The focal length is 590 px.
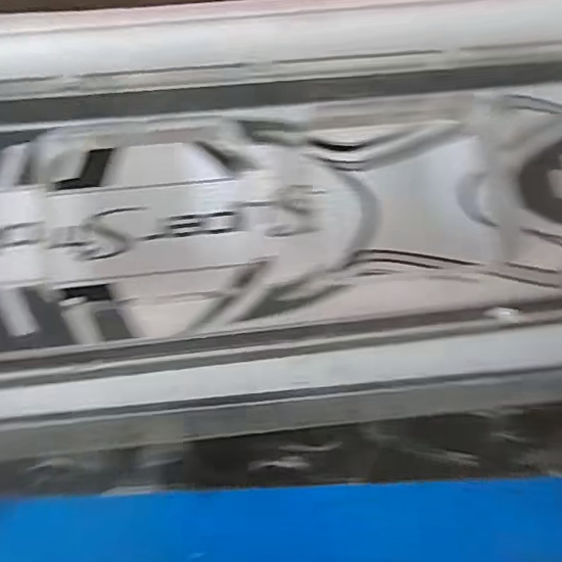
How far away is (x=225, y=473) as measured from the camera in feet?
0.643

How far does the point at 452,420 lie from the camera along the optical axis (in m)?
0.211

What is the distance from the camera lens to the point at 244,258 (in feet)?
0.683

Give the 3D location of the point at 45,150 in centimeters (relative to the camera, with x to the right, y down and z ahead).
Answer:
(-8.6, -4.6, 20.3)

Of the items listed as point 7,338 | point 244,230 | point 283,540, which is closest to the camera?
point 7,338

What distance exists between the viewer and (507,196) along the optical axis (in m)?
0.224

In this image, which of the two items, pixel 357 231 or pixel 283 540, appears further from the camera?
pixel 283 540

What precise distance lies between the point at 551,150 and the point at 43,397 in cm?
20.0

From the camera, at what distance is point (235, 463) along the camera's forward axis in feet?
0.644

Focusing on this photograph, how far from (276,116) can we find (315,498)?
16.8 cm

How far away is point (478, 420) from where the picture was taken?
0.211 m

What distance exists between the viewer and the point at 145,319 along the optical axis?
0.642 feet

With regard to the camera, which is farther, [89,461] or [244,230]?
[244,230]

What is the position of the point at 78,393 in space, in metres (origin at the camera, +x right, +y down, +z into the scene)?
(-0.068, 0.038, 0.188)

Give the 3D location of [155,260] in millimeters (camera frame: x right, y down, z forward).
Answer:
(-46, -7, 206)

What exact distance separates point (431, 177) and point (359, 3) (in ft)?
0.235

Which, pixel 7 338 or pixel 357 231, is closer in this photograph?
pixel 7 338

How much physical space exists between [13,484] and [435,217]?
0.174 meters

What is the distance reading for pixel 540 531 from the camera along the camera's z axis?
0.253m

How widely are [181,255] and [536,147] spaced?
0.137 meters

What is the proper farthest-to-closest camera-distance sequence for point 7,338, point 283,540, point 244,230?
point 283,540
point 244,230
point 7,338

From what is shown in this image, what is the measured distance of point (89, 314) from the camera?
193 mm
